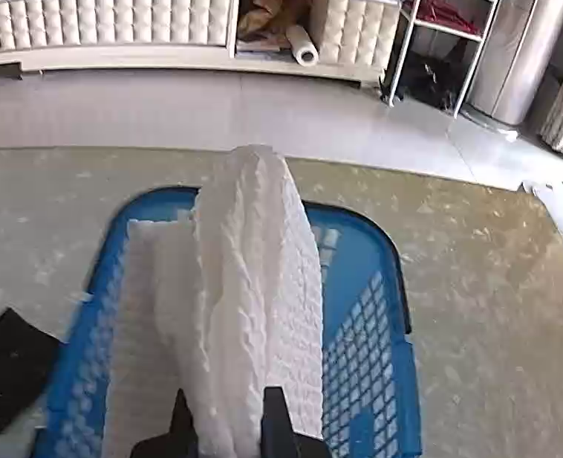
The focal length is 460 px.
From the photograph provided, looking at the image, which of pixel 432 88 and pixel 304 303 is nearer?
pixel 304 303

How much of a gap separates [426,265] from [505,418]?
17.2 cm

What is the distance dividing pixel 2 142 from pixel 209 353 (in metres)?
1.384

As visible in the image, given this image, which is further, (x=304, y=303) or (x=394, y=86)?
(x=394, y=86)

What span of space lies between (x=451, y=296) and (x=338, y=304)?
0.166 metres

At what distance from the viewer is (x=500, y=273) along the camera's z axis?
1.485 ft

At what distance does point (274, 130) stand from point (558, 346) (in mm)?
1115

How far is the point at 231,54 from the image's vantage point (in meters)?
1.528

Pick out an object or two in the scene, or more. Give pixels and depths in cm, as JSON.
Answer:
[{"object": "white textured cloth", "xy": [255, 298], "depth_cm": 11.5}, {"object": "blue basket", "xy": [374, 372], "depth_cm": 23.6}]

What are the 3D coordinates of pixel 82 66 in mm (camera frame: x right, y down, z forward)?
(-703, -612, 1465)

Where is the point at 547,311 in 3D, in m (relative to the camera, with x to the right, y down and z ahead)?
(0.292, 0.079, 0.426)

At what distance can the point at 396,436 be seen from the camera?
189mm

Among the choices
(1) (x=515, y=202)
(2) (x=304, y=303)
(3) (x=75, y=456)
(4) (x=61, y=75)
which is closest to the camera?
(2) (x=304, y=303)

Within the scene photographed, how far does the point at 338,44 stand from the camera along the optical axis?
1.545 meters

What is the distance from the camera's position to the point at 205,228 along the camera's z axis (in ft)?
0.421

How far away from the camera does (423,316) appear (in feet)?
1.288

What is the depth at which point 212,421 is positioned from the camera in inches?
3.65

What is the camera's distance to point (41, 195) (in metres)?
0.434
